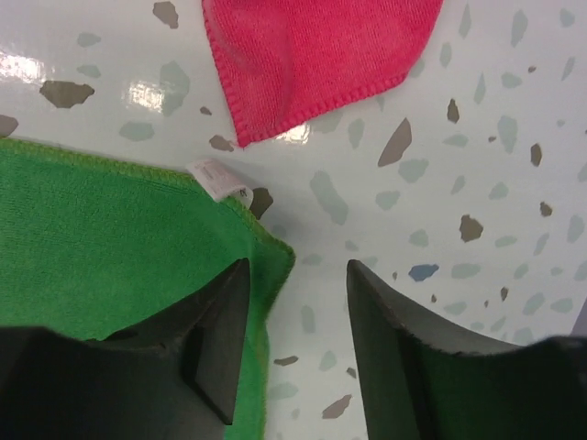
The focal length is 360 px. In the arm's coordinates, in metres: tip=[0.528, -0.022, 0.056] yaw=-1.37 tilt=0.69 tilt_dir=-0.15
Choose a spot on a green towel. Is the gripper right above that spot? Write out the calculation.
Green towel: pixel (108, 240)
Spot straight below the gripper: (279, 245)
Offset right in the picture ≈ -0.079 m
Offset up in the picture ≈ 0.008 m
Picture right, in the arm's axes = (cos(yaw), sin(yaw)) = (cos(-1.37), sin(-1.37)) = (0.199, -0.980)
Picture up, in the arm's axes = (-sin(yaw), cos(yaw)) = (0.980, 0.199)
Move = offset right × picture right + offset up × picture up = -0.079 × (0.199, -0.980) + 0.008 × (0.980, 0.199) = (-0.008, 0.079) m
Target = tip + move = (0.528, -0.022) + (-0.008, 0.079) = (0.520, 0.057) m
Distance to move = √((-0.008)² + 0.079²) = 0.079 m
Lined up (within 0.02 m)? 0.079 ≥ 0.02, so no
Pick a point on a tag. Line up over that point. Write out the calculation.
Tag: pixel (221, 183)
Spot straight below the gripper: (279, 245)
Offset right in the picture ≈ -0.027 m
Offset up in the picture ≈ 0.034 m
Picture right, in the arm's axes = (cos(yaw), sin(yaw)) = (cos(-1.37), sin(-1.37)) = (0.199, -0.980)
Picture up, in the arm's axes = (-sin(yaw), cos(yaw)) = (0.980, 0.199)
Move = offset right × picture right + offset up × picture up = -0.027 × (0.199, -0.980) + 0.034 × (0.980, 0.199) = (0.028, 0.033) m
Target = tip + move = (0.528, -0.022) + (0.028, 0.033) = (0.556, 0.011) m
Distance to move = √(0.028² + 0.033²) = 0.043 m
Lined up before the move (within 0.02 m)? 0.043 ≥ 0.02, so no
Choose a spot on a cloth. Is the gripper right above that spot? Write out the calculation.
Cloth: pixel (294, 60)
Spot straight below the gripper: (279, 245)
Offset right in the picture ≈ 0.007 m
Offset up in the picture ≈ 0.086 m
Picture right, in the arm's axes = (cos(yaw), sin(yaw)) = (cos(-1.37), sin(-1.37)) = (0.199, -0.980)
Picture up, in the arm's axes = (-sin(yaw), cos(yaw)) = (0.980, 0.199)
Move = offset right × picture right + offset up × picture up = 0.007 × (0.199, -0.980) + 0.086 × (0.980, 0.199) = (0.086, 0.010) m
Target = tip + move = (0.528, -0.022) + (0.086, 0.010) = (0.614, -0.012) m
Distance to move = √(0.086² + 0.010²) = 0.087 m
Lined up (within 0.02 m)? 0.087 ≥ 0.02, so no
